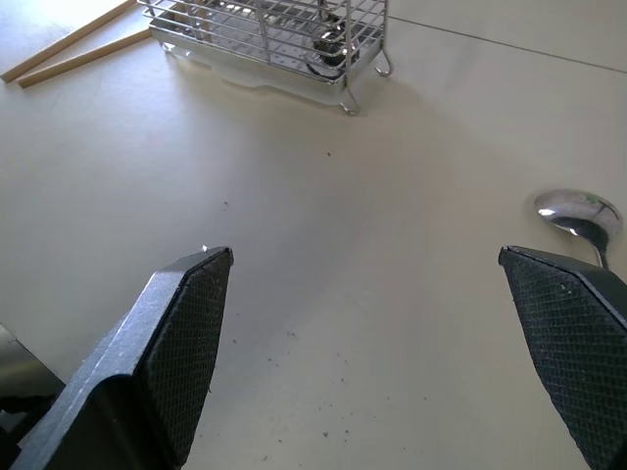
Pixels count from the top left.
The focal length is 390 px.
[request] Of the surface at (x=598, y=426) and the surface at (x=146, y=232), which one is farther from the camera?
[reply] the surface at (x=146, y=232)
[request] What depth does the camera see the surface at (x=57, y=18) at?
[reply] approximately 41.9 cm
[request] Please tell me the depth of the surface at (x=162, y=80) as seen from the camera.
[reply] approximately 34.0 cm
[request] What's the range from the camera to the surface at (x=153, y=76)?
[reply] approximately 34.4 cm
[request] How far into the scene is the surface at (x=178, y=404), counting from the camera?
[reply] approximately 6.7 cm
[request] What's the camera depth reading for the surface at (x=321, y=359)?
[reply] approximately 18.7 cm
